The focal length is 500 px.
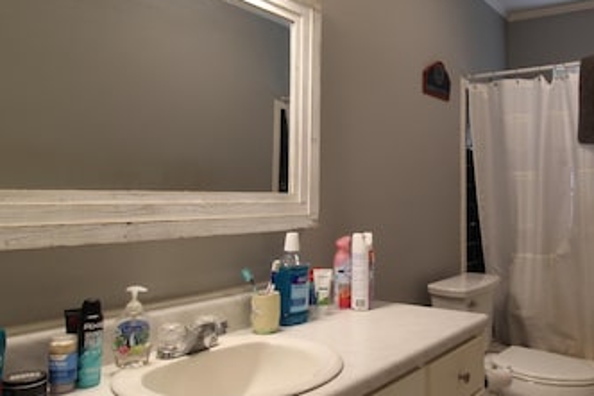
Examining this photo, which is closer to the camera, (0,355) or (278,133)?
(0,355)

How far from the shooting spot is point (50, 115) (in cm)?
112

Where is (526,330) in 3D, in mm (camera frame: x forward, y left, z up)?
(2317, -1145, -661)

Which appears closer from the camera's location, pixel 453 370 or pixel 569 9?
pixel 453 370

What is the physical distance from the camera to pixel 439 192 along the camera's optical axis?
2349 mm

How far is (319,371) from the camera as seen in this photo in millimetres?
967

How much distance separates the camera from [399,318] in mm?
1386

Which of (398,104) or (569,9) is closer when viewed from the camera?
(398,104)

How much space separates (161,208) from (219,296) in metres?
0.27

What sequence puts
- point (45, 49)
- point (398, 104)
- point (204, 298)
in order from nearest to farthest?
point (45, 49), point (204, 298), point (398, 104)

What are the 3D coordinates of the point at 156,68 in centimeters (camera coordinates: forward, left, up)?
(130, 33, 32)

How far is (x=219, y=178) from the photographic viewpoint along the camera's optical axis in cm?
141

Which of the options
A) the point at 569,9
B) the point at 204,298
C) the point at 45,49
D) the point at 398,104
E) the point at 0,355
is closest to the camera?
the point at 0,355

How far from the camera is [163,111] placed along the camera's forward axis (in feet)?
4.31

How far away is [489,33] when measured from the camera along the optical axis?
2.83 m

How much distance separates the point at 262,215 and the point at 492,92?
5.28ft

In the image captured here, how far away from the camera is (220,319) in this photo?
1.31 metres

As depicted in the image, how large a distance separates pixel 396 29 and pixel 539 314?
1512mm

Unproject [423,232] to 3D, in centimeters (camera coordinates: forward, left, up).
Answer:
(221, -59, -16)

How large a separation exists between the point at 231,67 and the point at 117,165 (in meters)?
0.43

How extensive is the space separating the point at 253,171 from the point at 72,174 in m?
0.48

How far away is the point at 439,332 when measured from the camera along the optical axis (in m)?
1.22

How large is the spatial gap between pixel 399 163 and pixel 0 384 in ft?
4.98
